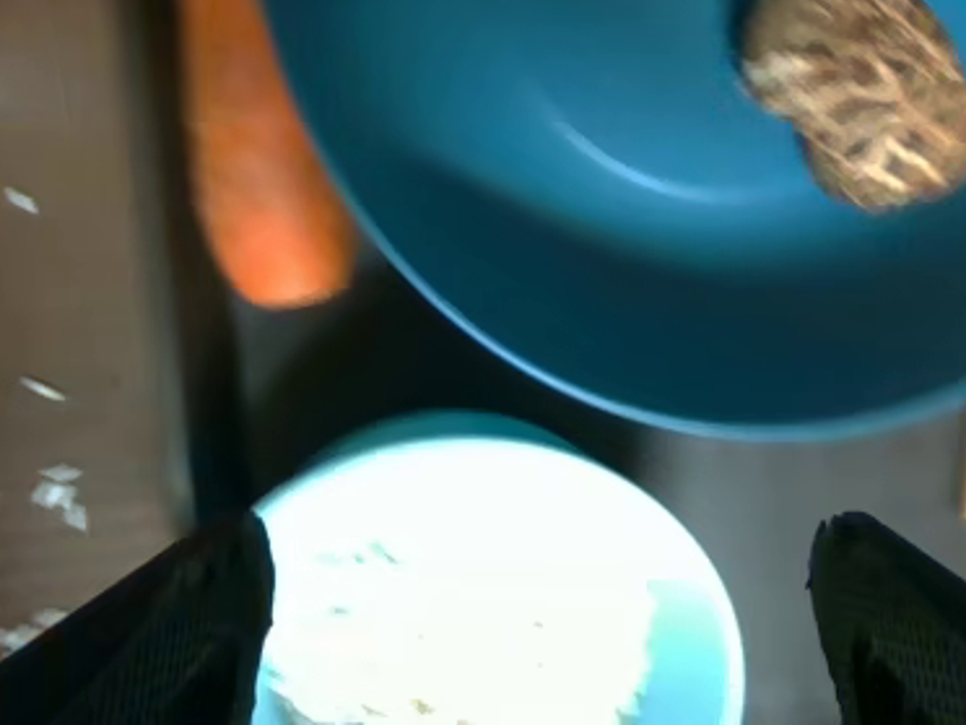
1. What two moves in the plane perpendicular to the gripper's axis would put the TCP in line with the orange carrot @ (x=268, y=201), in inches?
Left by 2.1 inches, up by 0.4 inches.
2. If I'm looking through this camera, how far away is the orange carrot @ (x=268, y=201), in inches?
6.4 inches.
